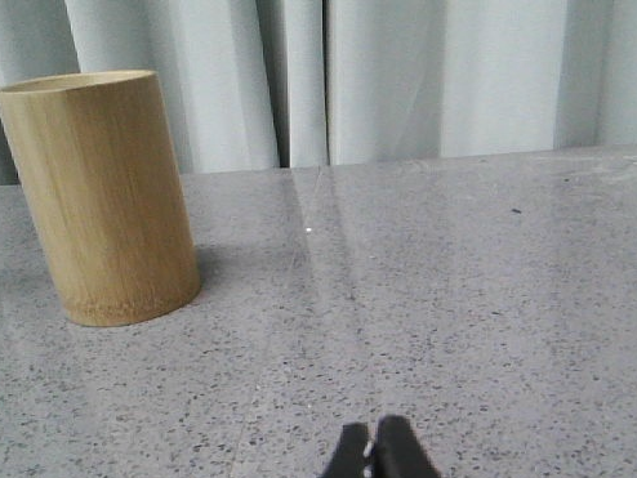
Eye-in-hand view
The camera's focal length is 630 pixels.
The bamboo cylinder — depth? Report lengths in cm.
32.4
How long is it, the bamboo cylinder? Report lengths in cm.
14.7
